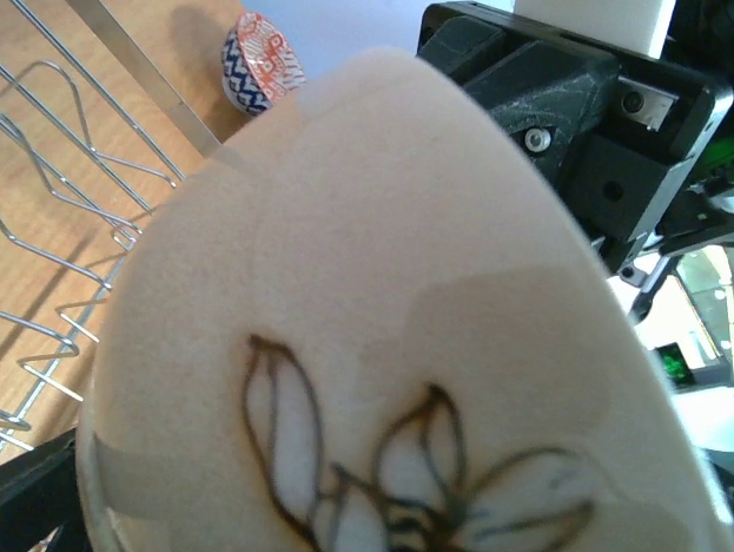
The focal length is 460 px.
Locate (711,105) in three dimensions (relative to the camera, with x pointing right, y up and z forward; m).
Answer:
(0.089, 0.044, 0.119)

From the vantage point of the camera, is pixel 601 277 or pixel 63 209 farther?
pixel 63 209

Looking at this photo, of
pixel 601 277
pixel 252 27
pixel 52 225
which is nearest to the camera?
pixel 601 277

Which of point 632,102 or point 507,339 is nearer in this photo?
point 507,339

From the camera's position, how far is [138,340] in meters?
0.07

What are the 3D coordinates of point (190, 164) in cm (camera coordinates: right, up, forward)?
(-15.2, 9.6, 39.2)

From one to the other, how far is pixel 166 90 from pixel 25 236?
0.392 ft

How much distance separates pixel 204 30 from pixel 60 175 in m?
0.27

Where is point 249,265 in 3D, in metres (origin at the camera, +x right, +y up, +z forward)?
(-0.016, 0.001, 0.064)

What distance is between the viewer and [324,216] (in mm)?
61

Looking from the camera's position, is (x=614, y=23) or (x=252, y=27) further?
(x=252, y=27)

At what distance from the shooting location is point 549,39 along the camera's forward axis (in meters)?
0.13

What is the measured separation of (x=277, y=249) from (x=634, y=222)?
0.12m

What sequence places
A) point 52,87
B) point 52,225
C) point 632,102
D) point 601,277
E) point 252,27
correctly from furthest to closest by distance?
point 252,27
point 52,87
point 52,225
point 632,102
point 601,277

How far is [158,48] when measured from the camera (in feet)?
1.31

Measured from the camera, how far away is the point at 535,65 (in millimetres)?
121

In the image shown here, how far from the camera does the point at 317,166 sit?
0.06m

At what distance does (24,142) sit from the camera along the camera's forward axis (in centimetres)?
26.2

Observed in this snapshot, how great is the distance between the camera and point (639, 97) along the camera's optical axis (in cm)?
12.8

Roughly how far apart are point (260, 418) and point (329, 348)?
0.043ft

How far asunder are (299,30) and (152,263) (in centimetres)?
63.8

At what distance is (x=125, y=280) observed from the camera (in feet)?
0.23
